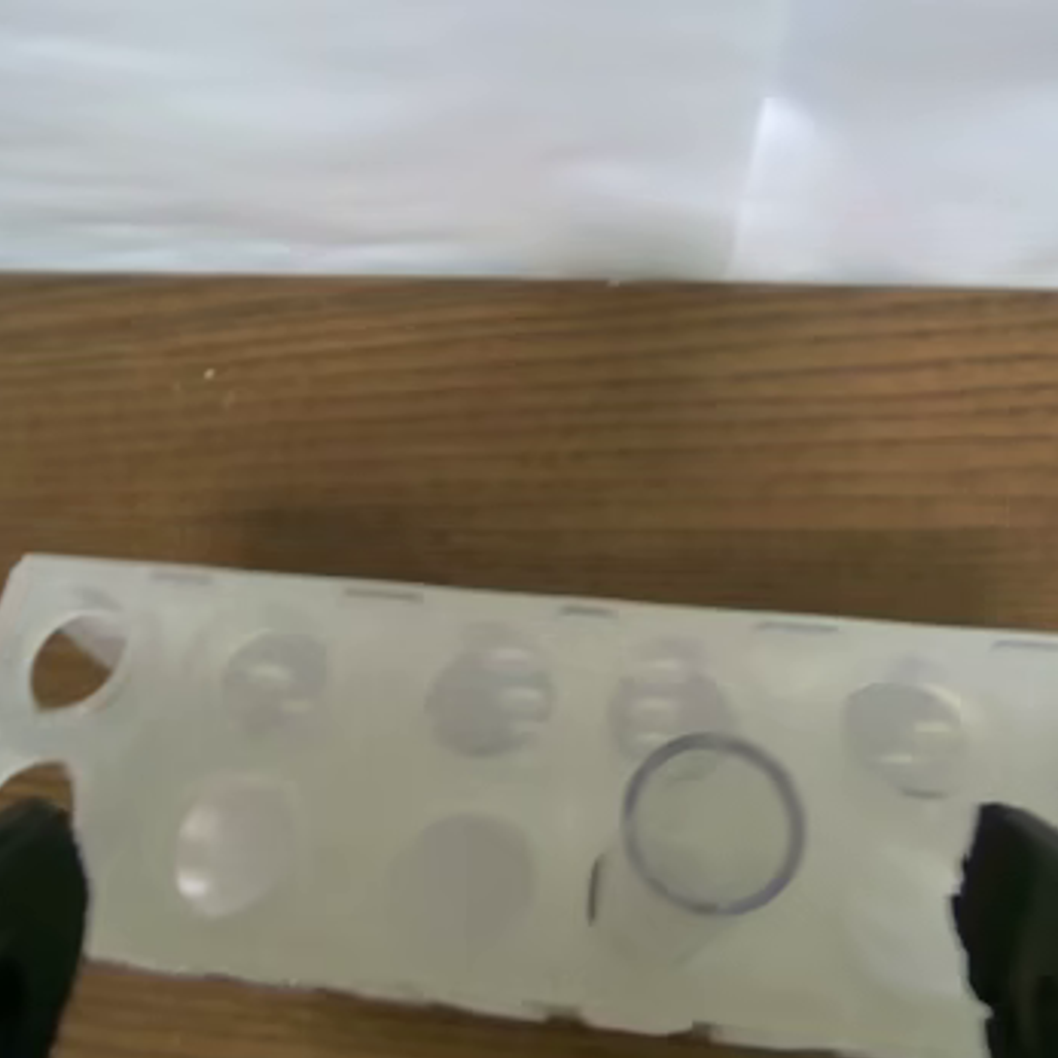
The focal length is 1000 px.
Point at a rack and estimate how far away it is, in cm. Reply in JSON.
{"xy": [464, 806], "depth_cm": 13.6}
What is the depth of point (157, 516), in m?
0.27
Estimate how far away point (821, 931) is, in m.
0.13
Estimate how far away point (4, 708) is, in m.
0.14
